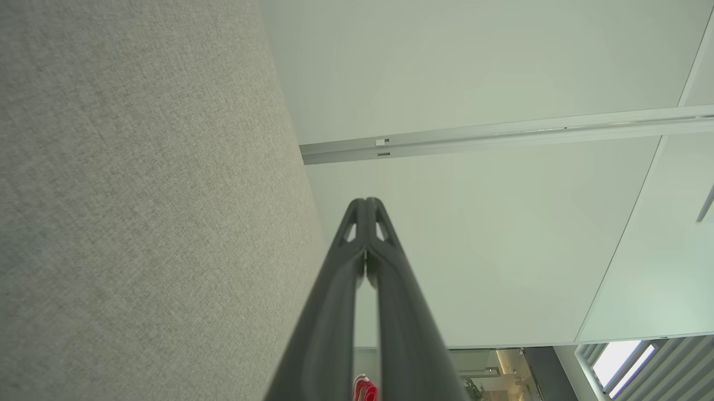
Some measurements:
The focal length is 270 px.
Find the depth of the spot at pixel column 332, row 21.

23.4 in

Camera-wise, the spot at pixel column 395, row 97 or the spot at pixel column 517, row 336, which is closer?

The spot at pixel column 395, row 97

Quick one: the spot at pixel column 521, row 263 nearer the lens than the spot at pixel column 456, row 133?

No

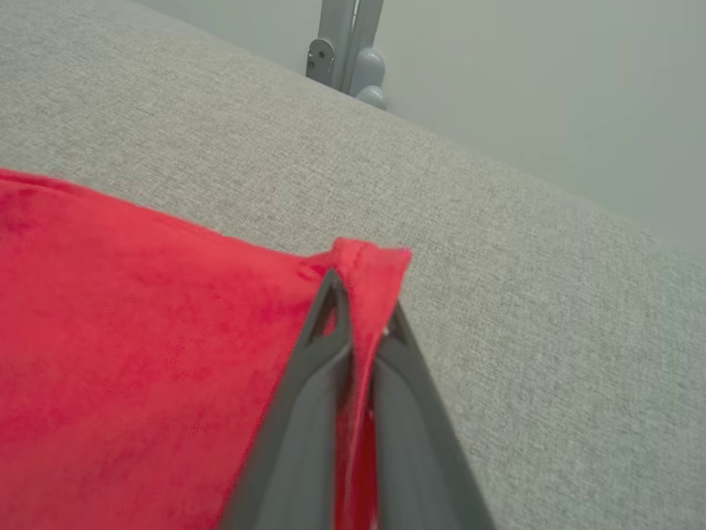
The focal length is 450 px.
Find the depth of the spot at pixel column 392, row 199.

8.9 in

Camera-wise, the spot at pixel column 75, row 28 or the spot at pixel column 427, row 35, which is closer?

The spot at pixel column 75, row 28

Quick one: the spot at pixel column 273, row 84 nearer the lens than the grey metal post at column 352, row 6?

Yes

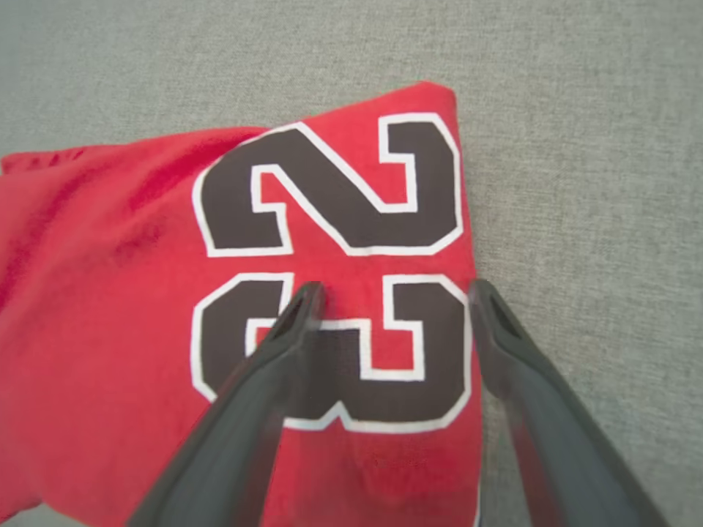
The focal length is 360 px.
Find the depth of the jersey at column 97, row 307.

5.1 in

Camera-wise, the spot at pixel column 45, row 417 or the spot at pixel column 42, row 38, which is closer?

The spot at pixel column 45, row 417

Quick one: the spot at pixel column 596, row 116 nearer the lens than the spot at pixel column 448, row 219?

No

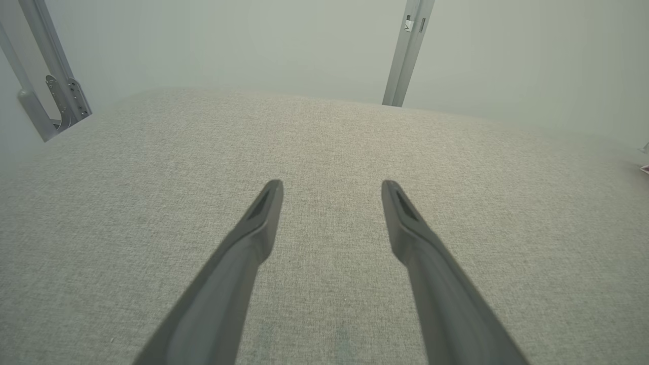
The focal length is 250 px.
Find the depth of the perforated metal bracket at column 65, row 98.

28.6 in

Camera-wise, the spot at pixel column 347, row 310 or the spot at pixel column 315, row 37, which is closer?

The spot at pixel column 347, row 310

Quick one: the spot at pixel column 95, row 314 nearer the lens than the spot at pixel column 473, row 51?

Yes

